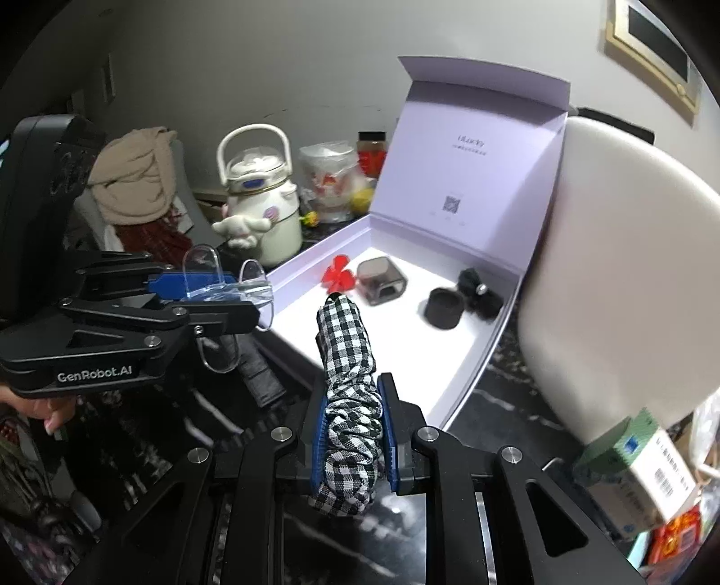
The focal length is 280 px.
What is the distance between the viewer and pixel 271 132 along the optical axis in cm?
64.9

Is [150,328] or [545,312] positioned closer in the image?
[150,328]

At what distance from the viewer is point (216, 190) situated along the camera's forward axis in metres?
0.934

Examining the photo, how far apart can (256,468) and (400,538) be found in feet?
0.553

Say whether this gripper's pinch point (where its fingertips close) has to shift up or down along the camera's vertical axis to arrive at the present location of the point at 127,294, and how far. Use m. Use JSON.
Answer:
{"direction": "up", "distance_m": 0.045}

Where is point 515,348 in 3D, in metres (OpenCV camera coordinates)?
(0.180, 0.047, 0.273)

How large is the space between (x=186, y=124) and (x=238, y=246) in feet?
3.116

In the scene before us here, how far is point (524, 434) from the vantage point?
20.2 cm

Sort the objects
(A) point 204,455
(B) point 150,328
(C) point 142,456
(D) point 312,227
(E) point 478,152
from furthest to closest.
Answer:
1. (D) point 312,227
2. (E) point 478,152
3. (C) point 142,456
4. (B) point 150,328
5. (A) point 204,455

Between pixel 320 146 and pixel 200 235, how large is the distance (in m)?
0.693

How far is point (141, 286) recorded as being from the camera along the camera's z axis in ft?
0.452

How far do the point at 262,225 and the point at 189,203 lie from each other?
0.774m

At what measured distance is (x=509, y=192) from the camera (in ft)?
0.868

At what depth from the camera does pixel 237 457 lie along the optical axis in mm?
69

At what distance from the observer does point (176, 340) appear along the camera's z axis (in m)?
0.100

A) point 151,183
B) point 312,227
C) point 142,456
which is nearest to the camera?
point 142,456

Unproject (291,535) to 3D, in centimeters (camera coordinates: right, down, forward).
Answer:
(-4.8, 17.3, 15.3)

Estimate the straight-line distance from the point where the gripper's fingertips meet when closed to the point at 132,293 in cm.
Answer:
14.7

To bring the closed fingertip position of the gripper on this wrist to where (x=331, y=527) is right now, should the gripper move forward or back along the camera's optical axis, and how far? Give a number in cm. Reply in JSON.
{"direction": "forward", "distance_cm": 3.1}

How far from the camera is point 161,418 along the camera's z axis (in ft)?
0.715

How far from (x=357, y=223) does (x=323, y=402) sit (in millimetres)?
306

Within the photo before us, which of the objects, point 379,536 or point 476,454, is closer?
point 476,454

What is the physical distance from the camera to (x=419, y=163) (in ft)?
1.055

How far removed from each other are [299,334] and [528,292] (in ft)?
0.877

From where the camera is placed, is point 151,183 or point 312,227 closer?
point 312,227

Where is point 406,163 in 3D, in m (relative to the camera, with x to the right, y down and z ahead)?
(0.069, -0.193, 0.332)

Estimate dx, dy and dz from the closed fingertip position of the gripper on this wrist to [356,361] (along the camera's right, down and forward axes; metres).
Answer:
(0.000, -0.015, -0.023)
